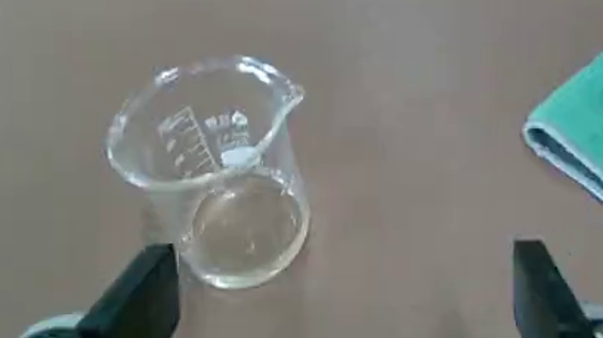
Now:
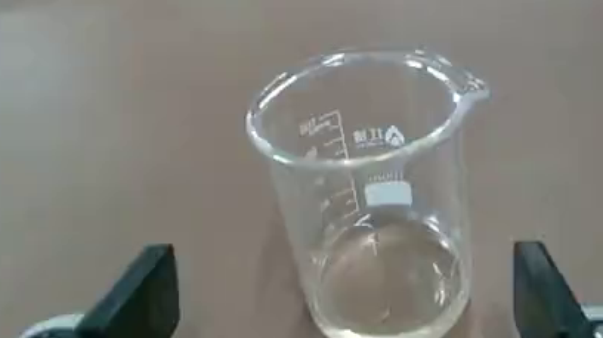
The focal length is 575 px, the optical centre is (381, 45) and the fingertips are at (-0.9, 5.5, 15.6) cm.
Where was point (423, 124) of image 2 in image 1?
[260, 110]
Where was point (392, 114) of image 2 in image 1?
[234, 103]
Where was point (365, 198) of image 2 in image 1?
[222, 161]
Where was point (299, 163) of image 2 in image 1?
[161, 186]
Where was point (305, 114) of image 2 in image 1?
[160, 118]
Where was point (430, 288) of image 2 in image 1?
[279, 227]
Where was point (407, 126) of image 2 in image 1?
[248, 110]
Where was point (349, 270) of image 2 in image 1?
[215, 225]
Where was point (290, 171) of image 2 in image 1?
[156, 192]
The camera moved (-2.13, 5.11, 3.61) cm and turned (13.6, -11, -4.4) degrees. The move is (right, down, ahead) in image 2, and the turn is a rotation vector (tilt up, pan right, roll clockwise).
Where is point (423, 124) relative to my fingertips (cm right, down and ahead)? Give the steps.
In image 1: (260, 110)
Lens distortion: small
Corrected for the turn = (260, 110) rotated by (-13.6, 11, 4.4) degrees = (359, 246)
Parallax in y = 246 - 124 = 122 px
Pixels from centre = 246 - 45 = 201 px
Depth = (focal length × move down - pixels from centre × move ahead) / parallax = (575 × 5.11 - 201 × 3.61) / 122 = (2938.25 - 725.61) / 122 = 2212.64 / 122 = 18.1 cm
Right of the camera = (x - centre x) × depth / focal length = (423 - 381) × 18.1 / 575 = 1.3 cm
Down from the camera = (y - centre y) × depth / focal length = (124 - 45) × 18.1 / 575 = 2.5 cm
Offset = (right, down, depth) - fingertips = (1.3, 2.5, 18.1) - (-0.9, 5.5, 15.6) = (2.2, -3.0, 2.5) cm
Between the fingers? no
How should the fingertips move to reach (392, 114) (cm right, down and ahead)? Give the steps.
In image 1: (234, 103)
Lens distortion: small
Corrected for the turn = (234, 103) rotated by (-13.6, 11, 4.4) degrees = (334, 235)
Parallax in y = 235 - 114 = 121 px
Pixels from centre = 235 - 45 = 190 px
Depth = (focal length × move down - pixels from centre × move ahead) / parallax = (575 × 5.11 - 190 × 3.61) / 121 = (2938.25 - 685.9) / 121 = 2252.35 / 121 = 18.6 cm
Right of the camera = (x - centre x) × depth / focal length = (392 - 381) × 18.6 / 575 = 0.4 cm
Down from the camera = (y - centre y) × depth / focal length = (114 - 45) × 18.6 / 575 = 2.2 cm
Offset = (right, down, depth) - fingertips = (0.4, 2.2, 18.6) - (-0.9, 5.5, 15.6) = (1.3, -3.3, 3.0) cm
Between the fingers? no
